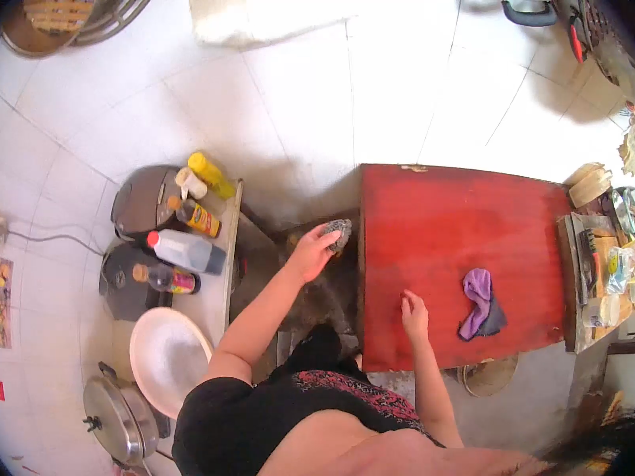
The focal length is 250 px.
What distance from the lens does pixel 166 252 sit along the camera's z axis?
55.7 centimetres

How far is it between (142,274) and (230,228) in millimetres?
351

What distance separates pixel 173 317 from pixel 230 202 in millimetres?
430

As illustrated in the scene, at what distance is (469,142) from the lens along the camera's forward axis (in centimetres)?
57.0

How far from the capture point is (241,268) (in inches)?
44.91

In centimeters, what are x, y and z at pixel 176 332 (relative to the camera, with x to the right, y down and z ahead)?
(-44.4, 29.8, 63.6)

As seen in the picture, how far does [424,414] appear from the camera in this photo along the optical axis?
0.343 metres

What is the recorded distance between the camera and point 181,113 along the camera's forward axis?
48.7 cm

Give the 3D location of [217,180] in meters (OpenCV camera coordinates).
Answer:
(-0.313, -0.184, 0.708)

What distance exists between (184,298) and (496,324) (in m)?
0.978

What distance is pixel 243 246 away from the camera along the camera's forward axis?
1.087m

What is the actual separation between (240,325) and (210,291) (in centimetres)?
42.8

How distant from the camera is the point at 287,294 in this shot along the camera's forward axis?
419mm

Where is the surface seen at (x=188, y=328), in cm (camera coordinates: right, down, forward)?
(-40.0, 28.3, 65.1)

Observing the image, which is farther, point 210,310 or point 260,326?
point 210,310

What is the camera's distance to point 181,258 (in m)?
0.549

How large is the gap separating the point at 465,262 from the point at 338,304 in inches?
34.50

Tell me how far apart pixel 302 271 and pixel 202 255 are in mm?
350

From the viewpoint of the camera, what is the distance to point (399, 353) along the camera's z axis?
0.625 m
